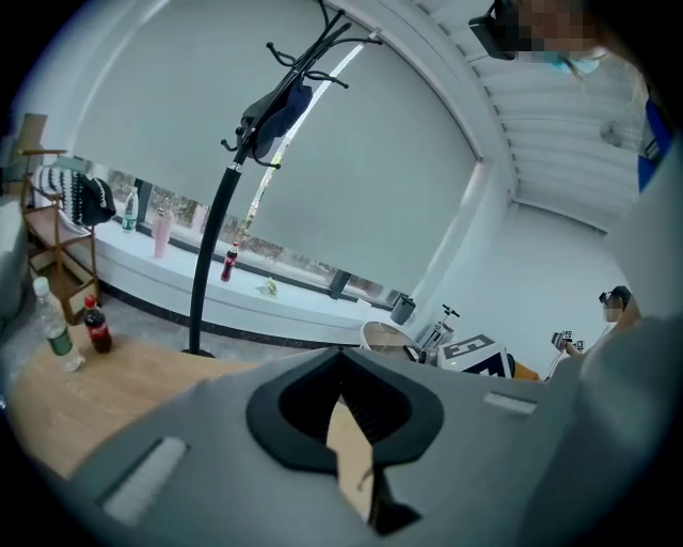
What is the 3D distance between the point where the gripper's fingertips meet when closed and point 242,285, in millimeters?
1038

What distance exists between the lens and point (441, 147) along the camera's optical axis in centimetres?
123.7

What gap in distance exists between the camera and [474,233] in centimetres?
177.8

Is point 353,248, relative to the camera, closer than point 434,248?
Yes

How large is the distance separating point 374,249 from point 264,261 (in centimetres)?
93.8

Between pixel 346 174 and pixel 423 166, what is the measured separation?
796 mm

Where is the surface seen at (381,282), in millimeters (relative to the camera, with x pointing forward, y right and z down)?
(1561, 395, 128)

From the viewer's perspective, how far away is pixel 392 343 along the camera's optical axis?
4.250 ft

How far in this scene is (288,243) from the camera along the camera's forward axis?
106.3 cm

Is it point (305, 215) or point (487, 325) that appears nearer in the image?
point (305, 215)

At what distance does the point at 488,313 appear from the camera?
1751 mm

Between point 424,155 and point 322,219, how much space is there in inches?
44.66

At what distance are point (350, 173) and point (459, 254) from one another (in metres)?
1.736

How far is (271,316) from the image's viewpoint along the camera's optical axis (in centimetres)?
100.3

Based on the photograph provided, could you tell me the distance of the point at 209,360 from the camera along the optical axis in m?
0.365

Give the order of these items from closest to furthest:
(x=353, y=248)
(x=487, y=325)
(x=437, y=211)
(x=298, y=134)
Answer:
(x=298, y=134)
(x=353, y=248)
(x=437, y=211)
(x=487, y=325)

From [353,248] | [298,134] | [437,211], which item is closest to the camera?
[298,134]

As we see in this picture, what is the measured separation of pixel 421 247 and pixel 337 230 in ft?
3.178

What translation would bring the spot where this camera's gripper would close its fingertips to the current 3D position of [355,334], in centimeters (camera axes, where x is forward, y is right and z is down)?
(132.4, 12.5, 55.6)

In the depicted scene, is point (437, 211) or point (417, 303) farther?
point (417, 303)

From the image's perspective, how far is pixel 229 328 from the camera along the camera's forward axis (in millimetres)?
915

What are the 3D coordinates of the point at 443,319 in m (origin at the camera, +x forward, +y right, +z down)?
(1.963, 1.411, 0.699)

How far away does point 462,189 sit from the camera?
156.2 centimetres

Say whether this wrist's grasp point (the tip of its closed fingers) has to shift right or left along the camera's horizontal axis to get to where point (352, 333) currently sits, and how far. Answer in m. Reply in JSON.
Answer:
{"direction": "right", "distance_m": 0.093}

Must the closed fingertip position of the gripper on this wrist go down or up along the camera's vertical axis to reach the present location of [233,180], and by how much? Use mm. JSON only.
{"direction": "up", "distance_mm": 327}

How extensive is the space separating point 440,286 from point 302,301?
72.27 inches

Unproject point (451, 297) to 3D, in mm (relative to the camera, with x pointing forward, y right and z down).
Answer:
(2031, 1583, 401)
